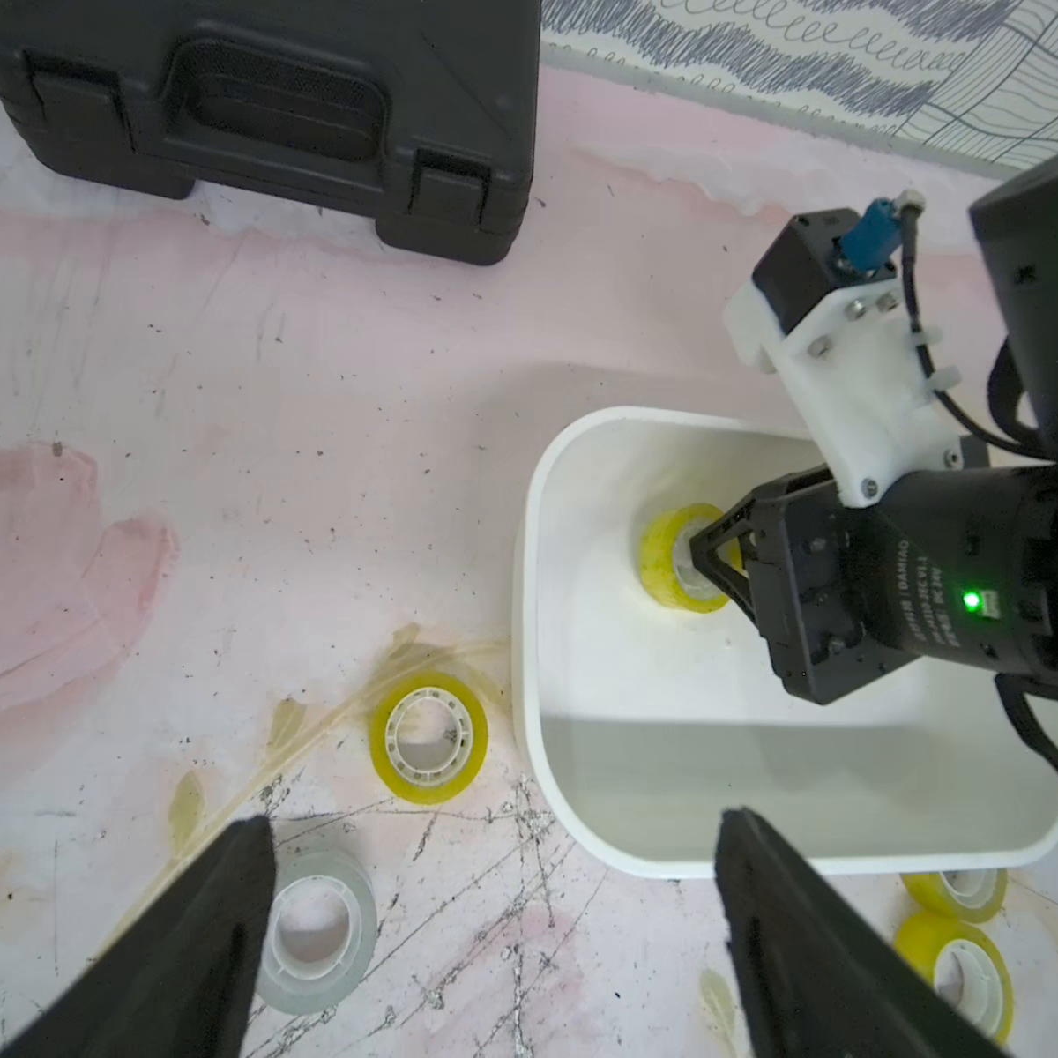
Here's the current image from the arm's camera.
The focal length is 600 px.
If you counted objects on each side of the photo's vertical midline, which side's count, left or right, would include the black case at [344, 104]? left
After a horizontal mirror of the image, is the yellowish roll at [943, 945] found to the left or right of the yellow roll at [414, 784]? left
If the yellowish roll at [943, 945] were slid straight toward the yellow roll at [414, 784], would it move left or right across the image? left
